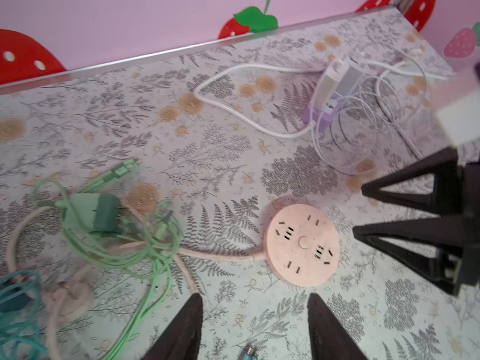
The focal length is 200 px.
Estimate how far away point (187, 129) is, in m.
0.33
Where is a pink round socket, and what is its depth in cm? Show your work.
Position in the image: (301, 235)
Edge pixels: (263, 245), (339, 245)
Size in the image = 339 - 263 = 76 px
Real size ≈ 10.3 cm
Depth = focal length * real size / size in the image = 200 * 10.3 / 76 = 27.1 cm
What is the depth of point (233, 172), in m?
0.32
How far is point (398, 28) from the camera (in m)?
0.51
